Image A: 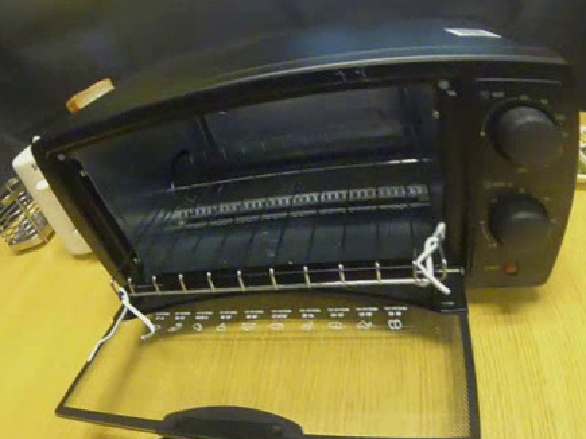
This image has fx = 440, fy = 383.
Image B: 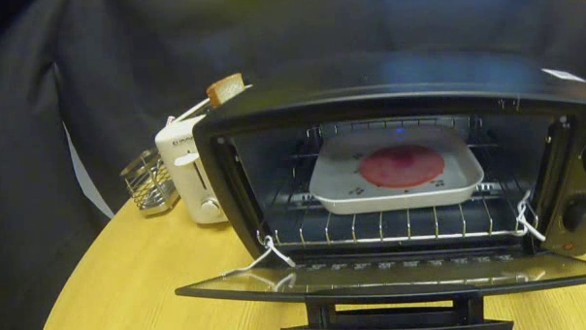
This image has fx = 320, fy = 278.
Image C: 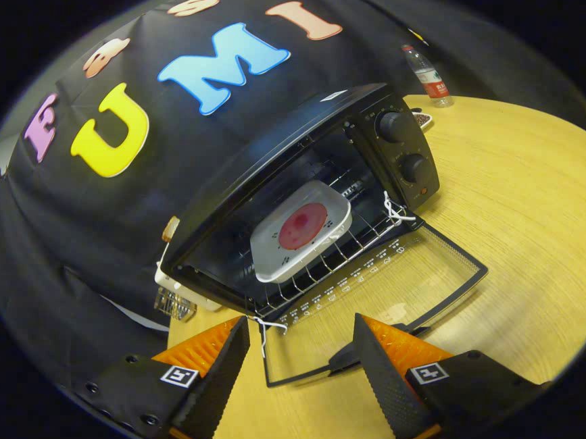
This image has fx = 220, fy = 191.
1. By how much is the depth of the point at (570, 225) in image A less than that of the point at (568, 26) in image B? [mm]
115 mm
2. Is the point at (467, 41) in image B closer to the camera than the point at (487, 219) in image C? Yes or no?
No
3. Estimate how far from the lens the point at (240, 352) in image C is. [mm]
About 110 mm
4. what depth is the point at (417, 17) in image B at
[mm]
About 552 mm
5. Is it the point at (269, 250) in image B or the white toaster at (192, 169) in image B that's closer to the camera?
The point at (269, 250) in image B
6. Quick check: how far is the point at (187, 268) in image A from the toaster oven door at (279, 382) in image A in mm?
About 127 mm
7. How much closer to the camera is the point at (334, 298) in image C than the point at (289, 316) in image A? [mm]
53 mm
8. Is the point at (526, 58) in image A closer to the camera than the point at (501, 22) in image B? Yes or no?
Yes
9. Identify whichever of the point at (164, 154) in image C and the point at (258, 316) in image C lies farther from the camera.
The point at (164, 154) in image C
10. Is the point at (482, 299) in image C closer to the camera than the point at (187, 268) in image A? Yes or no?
Yes
